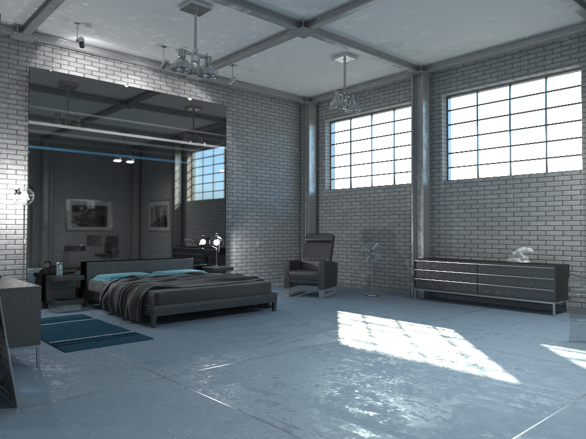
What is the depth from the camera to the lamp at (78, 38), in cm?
702.4
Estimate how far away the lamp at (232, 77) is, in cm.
875.8
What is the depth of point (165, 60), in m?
7.82
